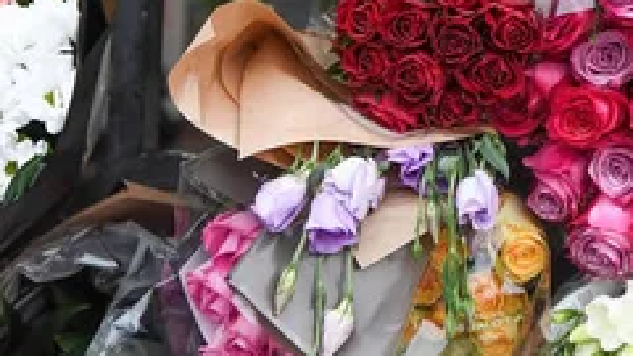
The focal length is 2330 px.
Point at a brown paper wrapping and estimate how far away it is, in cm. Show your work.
Position in the image: (272, 88)
Endpoints: (185, 54), (476, 133)
Size in pixels = √((476 − 185)² + (133 − 54)²) = 302 px
Real size ≈ 18.8 cm
Depth = focal length × real size / size in pixels = 2330 × 18.8 / 302 = 145.0 cm
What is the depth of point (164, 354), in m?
1.527
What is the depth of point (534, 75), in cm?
145.3
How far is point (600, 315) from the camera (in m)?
1.388
